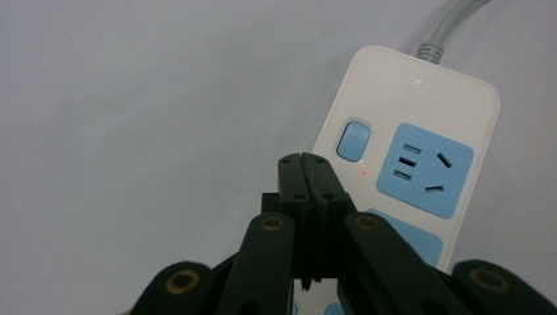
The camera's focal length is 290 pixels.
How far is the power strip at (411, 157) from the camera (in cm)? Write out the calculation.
Physical size: about 7.0 cm
Endpoints: (323, 127), (476, 180)
Size in pixels = sqrt((476 - 323)^2 + (180 - 127)^2) = 162 px
Depth = focal length * physical size / size in pixels = 290 * 7.0 / 162 = 12.5 cm
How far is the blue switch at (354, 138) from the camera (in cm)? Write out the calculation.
Physical size: about 1.8 cm
Endpoints: (346, 159), (361, 123)
Size in pixels = sqrt((361 - 346)^2 + (159 - 123)^2) = 39 px
Depth = focal length * physical size / size in pixels = 290 * 1.8 / 39 = 13.4 cm
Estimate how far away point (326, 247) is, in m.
0.077
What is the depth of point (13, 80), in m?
0.186
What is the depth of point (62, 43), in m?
0.188
